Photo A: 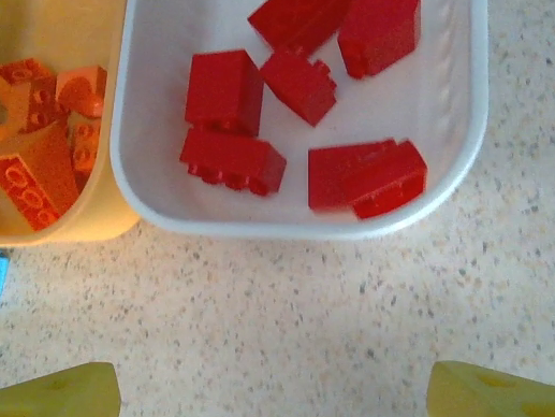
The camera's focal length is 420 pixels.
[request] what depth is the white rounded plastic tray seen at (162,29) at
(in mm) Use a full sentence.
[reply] The picture puts the white rounded plastic tray seen at (162,29) at a depth of 233 millimetres.
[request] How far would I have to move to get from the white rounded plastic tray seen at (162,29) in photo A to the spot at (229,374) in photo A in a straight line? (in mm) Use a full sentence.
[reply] Taking depth into account, the white rounded plastic tray seen at (162,29) in photo A and the spot at (229,374) in photo A are 193 millimetres apart.
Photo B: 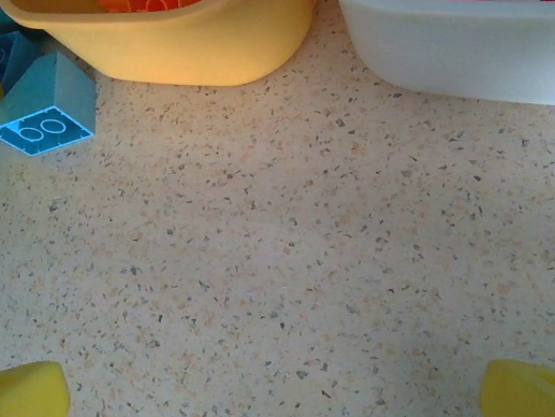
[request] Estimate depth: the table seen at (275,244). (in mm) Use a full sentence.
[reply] In this image, the depth of the table seen at (275,244) is roughly 189 millimetres.
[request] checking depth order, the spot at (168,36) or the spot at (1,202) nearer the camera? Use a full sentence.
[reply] Depth-wise, of the spot at (168,36) and the spot at (1,202), the nearer is the spot at (168,36).
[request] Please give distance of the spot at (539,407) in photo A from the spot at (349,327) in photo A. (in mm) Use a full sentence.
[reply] The distance from the spot at (539,407) in photo A to the spot at (349,327) in photo A is 145 millimetres.
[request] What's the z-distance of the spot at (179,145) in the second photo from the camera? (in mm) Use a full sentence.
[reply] The depth at the spot at (179,145) in the second photo is 224 millimetres.
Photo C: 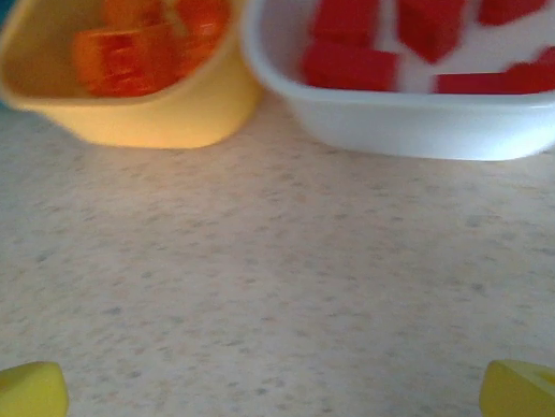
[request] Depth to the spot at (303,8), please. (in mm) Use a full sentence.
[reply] Measured from the camera, the spot at (303,8) is 250 millimetres away.
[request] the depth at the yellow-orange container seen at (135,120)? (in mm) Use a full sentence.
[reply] The camera is separated from the yellow-orange container seen at (135,120) by 218 millimetres.
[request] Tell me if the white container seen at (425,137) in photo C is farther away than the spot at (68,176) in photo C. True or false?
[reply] False.
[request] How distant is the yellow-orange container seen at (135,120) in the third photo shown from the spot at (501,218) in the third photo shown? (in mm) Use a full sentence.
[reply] The straight-line distance between the spot at (501,218) in the third photo shown and the yellow-orange container seen at (135,120) in the third photo shown is 186 millimetres.
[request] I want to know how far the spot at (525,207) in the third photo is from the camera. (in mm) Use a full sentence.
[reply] The range from the camera to the spot at (525,207) in the third photo is 197 millimetres.
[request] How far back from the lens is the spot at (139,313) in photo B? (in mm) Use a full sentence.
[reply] The depth at the spot at (139,313) in photo B is 198 millimetres.
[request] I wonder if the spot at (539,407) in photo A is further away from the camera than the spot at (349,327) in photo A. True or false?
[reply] False.
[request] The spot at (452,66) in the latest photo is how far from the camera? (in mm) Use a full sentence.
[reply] The spot at (452,66) in the latest photo lies at roughly 233 millimetres from the camera.
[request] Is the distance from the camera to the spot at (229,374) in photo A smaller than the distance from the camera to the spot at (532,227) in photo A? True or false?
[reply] False.
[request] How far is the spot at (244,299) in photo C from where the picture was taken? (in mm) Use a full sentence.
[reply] In camera coordinates, the spot at (244,299) in photo C has a depth of 216 millimetres.
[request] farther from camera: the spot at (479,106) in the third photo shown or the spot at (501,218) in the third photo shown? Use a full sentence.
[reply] Comparing how far the spot at (479,106) in the third photo shown and the spot at (501,218) in the third photo shown are from the camera, the farther is the spot at (501,218) in the third photo shown.
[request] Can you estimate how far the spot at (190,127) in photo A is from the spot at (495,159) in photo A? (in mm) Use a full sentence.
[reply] The segment joining the spot at (495,159) in photo A and the spot at (190,127) in photo A has a length of 163 millimetres.
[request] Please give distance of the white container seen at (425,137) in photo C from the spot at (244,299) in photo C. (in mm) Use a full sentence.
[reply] The 3D distance between the white container seen at (425,137) in photo C and the spot at (244,299) in photo C comes to 117 millimetres.
